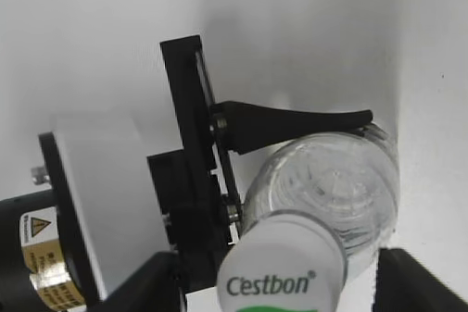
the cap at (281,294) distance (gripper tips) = 0.8 cm.
